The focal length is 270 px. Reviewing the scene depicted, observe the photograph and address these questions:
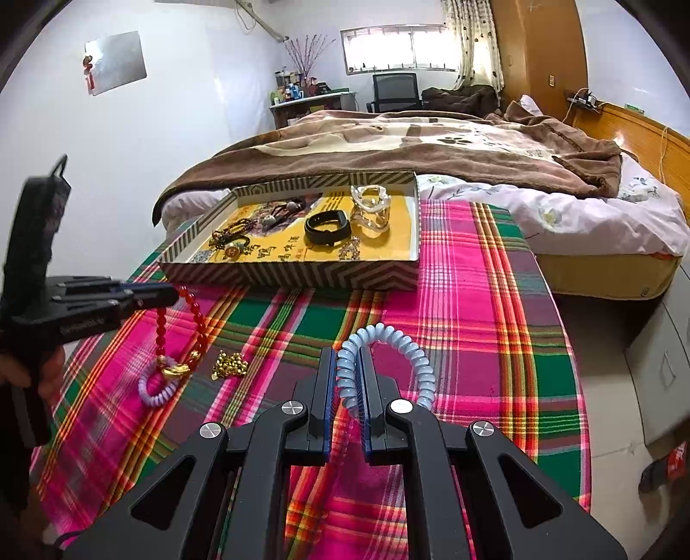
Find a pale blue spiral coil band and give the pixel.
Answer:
(405, 348)

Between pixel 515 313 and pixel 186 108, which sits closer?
pixel 515 313

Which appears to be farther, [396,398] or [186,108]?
[186,108]

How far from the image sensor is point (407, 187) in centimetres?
38.2

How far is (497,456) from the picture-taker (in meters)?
0.053

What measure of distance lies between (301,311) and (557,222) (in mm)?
572

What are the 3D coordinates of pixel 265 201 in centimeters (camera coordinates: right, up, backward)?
(-13.9, 16.0, -45.0)

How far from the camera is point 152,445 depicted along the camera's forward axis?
14.6cm

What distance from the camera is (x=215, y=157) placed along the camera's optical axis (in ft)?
2.596

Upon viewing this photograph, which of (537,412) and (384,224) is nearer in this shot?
(537,412)

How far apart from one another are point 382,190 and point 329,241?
10.1cm

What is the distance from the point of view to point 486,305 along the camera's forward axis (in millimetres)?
207

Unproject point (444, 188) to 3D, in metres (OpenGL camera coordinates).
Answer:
(0.212, 0.210, -0.497)

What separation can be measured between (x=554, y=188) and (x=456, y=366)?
0.653 meters

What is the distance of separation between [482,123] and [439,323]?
176.9 cm

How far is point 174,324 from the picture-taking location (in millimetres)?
249

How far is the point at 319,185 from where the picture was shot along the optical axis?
16.37 inches

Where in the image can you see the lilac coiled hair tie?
(157, 390)

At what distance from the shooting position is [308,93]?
211.0cm
